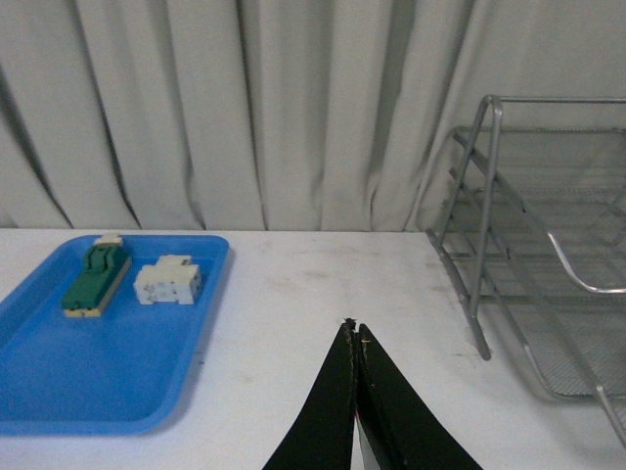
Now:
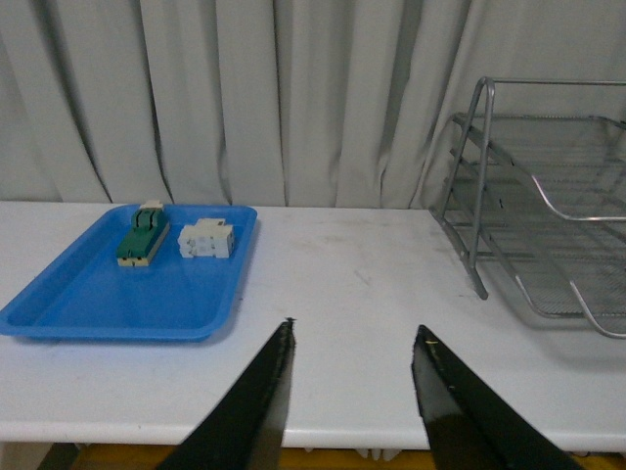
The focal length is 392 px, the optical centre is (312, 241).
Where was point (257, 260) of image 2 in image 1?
[226, 307]
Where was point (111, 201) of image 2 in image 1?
[71, 226]
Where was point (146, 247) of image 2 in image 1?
[96, 296]
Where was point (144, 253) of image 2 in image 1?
[93, 303]
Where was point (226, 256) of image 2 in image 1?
[190, 302]
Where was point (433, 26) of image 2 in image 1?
[430, 29]
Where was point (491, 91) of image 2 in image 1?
[498, 112]
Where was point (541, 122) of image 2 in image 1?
[556, 138]
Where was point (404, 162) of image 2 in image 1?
[397, 182]
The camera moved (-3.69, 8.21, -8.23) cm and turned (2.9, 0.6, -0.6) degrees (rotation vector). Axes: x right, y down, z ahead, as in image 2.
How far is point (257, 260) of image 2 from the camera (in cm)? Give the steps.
Same point in image 1: (226, 307)
Lens distortion: small
Corrected for the turn = (226, 307) rotated by (-2.9, -0.6, 0.6) degrees = (220, 327)
Disparity in y = 327 - 260 = 67 px
Pixels from centre = 327 - 241 = 86 px
Depth = (focal length * move down - pixels from centre * move ahead) / disparity = (392 * 8.21 - 86 * (-8.23)) / 67 = (3218.32 - (-707.78)) / 67 = 3926.1 / 67 = 58.6 cm
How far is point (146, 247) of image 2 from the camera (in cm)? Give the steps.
Same point in image 1: (96, 296)
Lens distortion: small
Corrected for the turn = (96, 296) rotated by (-2.9, -0.6, 0.6) degrees = (88, 314)
Disparity in y = 314 - 247 = 67 px
Pixels from centre = 314 - 241 = 73 px
Depth = (focal length * move down - pixels from centre * move ahead) / disparity = (392 * 8.21 - 73 * (-8.23)) / 67 = (3218.32 - (-600.79)) / 67 = 3819.11 / 67 = 57.0 cm
